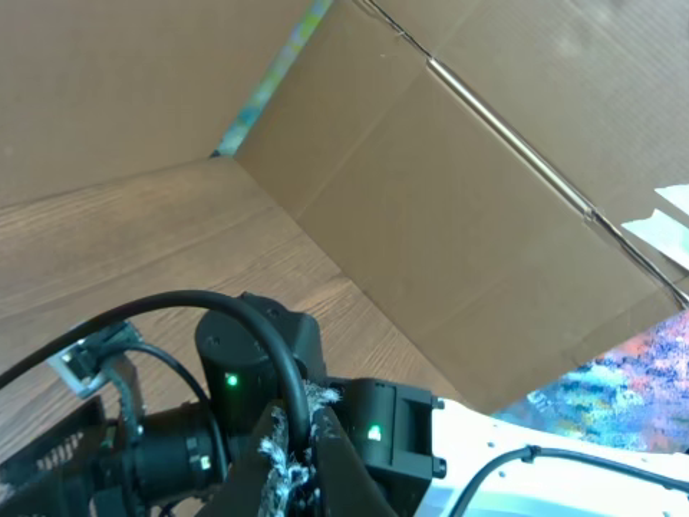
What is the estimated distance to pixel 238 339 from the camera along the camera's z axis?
0.264 metres

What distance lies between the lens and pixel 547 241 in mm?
890

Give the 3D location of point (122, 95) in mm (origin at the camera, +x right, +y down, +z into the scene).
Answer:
(-319, -234, 644)

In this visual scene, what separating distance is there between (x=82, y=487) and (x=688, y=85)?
926mm

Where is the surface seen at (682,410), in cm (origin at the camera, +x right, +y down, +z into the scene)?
(62.5, 28.1, 91.0)

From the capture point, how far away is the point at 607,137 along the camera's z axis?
0.810 m

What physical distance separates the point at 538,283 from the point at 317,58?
0.619 m

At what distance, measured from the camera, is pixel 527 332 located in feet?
3.123

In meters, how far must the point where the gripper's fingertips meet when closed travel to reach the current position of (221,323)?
0.189

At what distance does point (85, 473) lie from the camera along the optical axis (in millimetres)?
234

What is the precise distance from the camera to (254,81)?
92.0cm

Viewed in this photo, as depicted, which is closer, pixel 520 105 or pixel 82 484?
pixel 82 484

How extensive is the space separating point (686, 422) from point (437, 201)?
619mm

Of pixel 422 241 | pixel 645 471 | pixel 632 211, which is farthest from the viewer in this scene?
pixel 422 241

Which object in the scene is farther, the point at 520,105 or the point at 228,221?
the point at 228,221

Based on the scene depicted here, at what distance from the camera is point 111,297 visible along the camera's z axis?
2.116 feet

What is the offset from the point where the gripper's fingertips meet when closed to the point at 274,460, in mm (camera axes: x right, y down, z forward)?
(-2, -4, -27)

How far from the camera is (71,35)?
1.633 ft

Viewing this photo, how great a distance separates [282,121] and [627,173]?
25.94 inches

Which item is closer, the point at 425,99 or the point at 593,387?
the point at 425,99

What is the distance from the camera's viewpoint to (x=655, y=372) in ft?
2.975

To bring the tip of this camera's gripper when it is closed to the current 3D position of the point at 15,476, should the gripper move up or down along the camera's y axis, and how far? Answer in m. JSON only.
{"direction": "down", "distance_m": 0.118}

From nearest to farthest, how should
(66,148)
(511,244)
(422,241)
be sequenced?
1. (66,148)
2. (511,244)
3. (422,241)

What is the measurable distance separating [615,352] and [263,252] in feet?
2.302

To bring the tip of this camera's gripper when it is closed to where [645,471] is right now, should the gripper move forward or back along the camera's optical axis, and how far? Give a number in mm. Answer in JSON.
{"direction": "forward", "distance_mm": 226}

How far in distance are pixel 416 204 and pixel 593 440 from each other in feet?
1.979

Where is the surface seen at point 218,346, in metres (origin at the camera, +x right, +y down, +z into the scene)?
(-0.071, 0.050, 0.259)
